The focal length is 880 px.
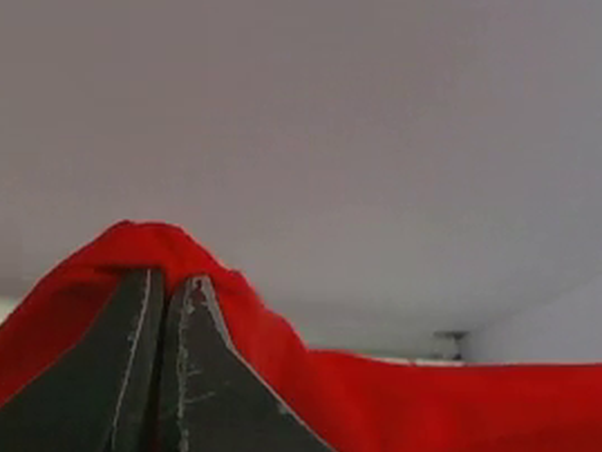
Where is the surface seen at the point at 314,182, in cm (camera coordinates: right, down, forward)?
(0.8, -2.8, 55.8)

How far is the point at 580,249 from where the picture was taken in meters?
0.842

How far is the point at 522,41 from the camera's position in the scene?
462mm

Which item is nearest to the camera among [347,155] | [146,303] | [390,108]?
[146,303]

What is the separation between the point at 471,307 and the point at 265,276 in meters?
0.317

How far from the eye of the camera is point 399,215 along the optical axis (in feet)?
2.130

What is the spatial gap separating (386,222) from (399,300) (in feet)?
0.691

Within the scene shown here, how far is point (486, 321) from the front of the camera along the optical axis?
100.8cm

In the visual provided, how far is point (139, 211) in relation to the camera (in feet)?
1.753

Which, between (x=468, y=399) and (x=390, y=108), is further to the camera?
(x=390, y=108)

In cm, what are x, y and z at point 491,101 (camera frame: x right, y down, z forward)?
(11.0, -7.3, 51.6)

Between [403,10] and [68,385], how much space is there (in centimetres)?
34.5

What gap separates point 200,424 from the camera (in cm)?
8.4

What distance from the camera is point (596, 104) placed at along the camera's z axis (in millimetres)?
556

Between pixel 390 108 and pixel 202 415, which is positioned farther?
pixel 390 108

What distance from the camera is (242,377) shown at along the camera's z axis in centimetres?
9.7

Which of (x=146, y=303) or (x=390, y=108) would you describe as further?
(x=390, y=108)

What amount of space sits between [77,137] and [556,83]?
0.912ft

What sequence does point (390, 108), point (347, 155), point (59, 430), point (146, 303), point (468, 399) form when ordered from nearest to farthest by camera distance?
point (59, 430) < point (146, 303) < point (468, 399) < point (390, 108) < point (347, 155)

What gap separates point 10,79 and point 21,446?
331 millimetres

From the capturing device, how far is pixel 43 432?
8.0cm

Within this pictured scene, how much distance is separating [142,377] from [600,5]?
41.3cm

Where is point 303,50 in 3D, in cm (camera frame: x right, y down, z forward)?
(0.1, -8.5, 41.8)
